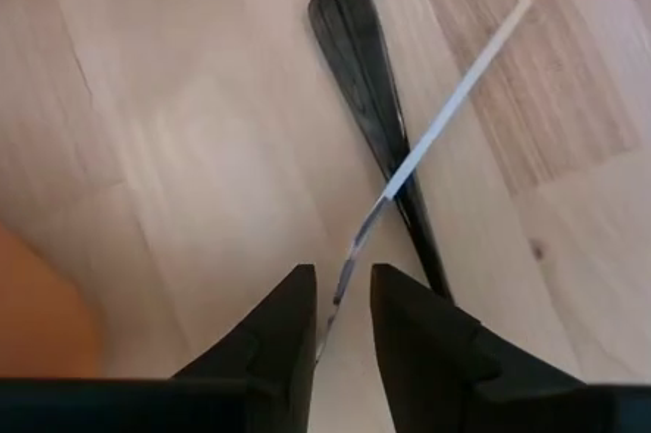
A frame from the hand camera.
<question>how far do the fingers have to go forward to get to the orange handle at 454,93
Tell me briefly.</question>
<answer>About 2.8 centimetres, forward only.</answer>
<question>Determine how far the end effector tips are from the black utensil at 359,63. Tell me briefly.</question>
<answer>My estimate: 5.6 centimetres.</answer>
<question>Estimate the sideways and vertical offset of the orange handle at 454,93 from the gripper's line of sight. Answer in a sentence.</question>
<answer>Move 3.1 centimetres to the right and 3.9 centimetres up to align with the orange handle at 454,93.</answer>
